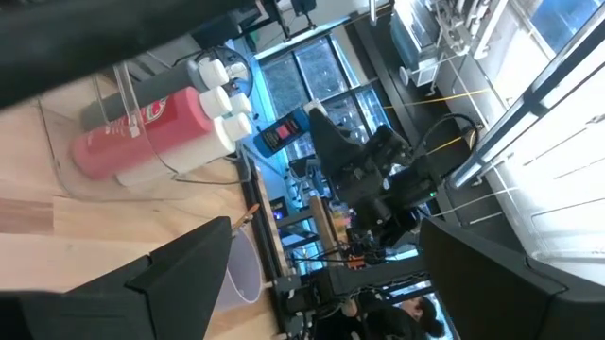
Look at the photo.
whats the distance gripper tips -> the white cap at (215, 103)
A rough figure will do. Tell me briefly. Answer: The distance separating the white cap at (215, 103) from the fingertips is 22 cm.
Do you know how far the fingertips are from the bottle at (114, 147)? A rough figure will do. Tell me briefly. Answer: The straight-line distance between the gripper tips and the bottle at (114, 147) is 28 cm.
